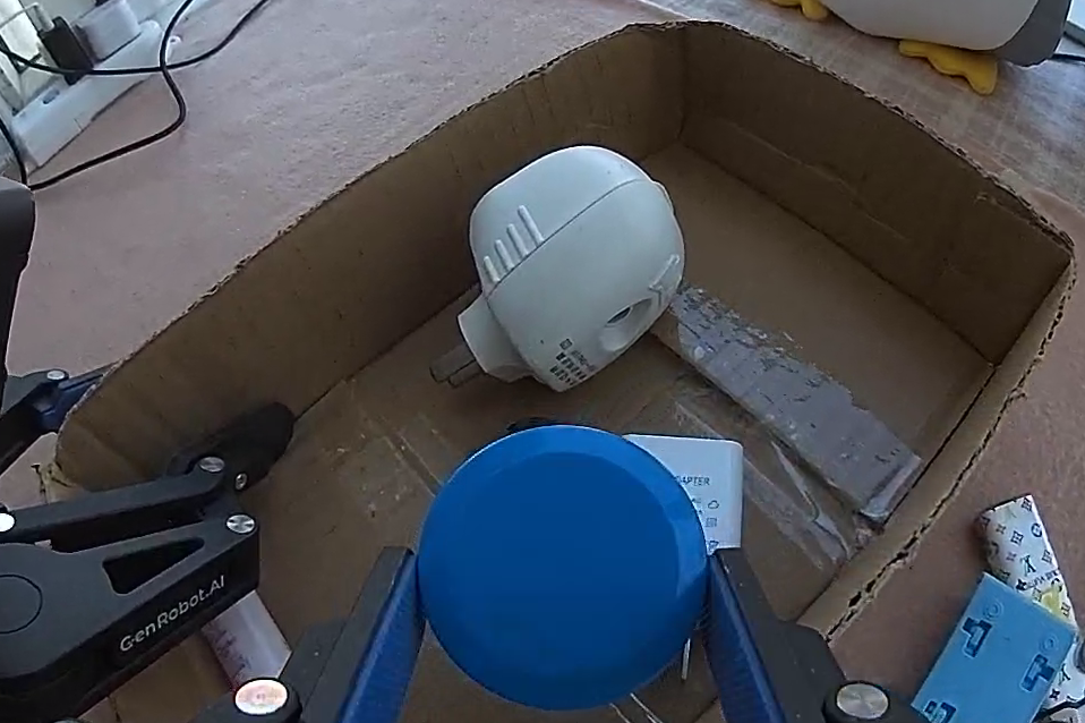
Mirror the photo across its vertical centre line. From the blue disc, which way is the blue block @ column 999, row 663 now, right or left?
Answer:
left
A box must be placed so both the blue disc and the blue block @ column 999, row 663 are to its right in the image. Which one should it sit just beside, the blue block @ column 999, row 663 or the blue disc?
Answer:
the blue disc
Which direction, left or right, would a camera pan that heads toward the cardboard box @ column 861, row 315?
Answer:
right
